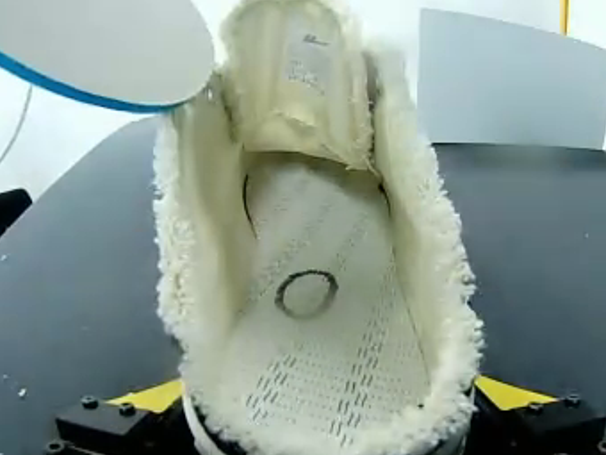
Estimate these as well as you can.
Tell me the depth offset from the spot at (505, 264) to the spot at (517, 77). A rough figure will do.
approx. 7 in

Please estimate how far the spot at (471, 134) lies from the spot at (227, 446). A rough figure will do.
approx. 15 in

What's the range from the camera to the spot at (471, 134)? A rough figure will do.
approx. 14 in

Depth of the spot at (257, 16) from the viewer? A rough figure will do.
approx. 6 in

